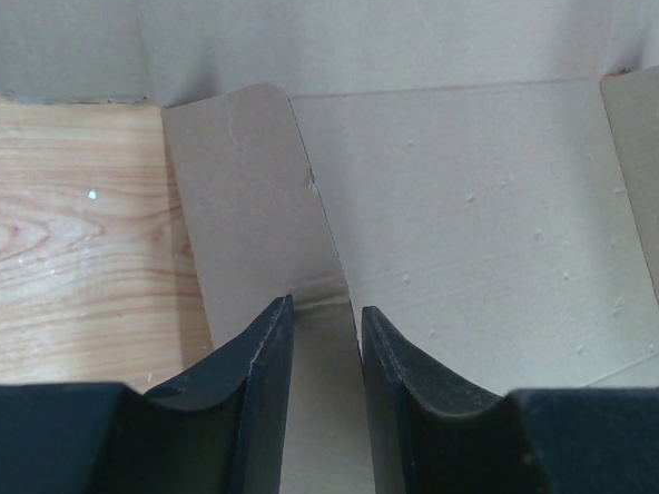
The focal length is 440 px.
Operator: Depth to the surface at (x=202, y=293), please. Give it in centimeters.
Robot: 17.3 centimeters from the camera.
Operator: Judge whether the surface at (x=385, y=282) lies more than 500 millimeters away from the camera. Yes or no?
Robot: no
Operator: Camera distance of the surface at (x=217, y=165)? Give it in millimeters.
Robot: Its depth is about 168 millimeters.
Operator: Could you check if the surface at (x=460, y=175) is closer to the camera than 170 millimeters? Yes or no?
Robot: no
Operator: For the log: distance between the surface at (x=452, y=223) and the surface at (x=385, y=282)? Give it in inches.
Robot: 1.9 inches
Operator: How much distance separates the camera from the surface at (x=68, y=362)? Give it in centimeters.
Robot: Looks like 16.9 centimeters.
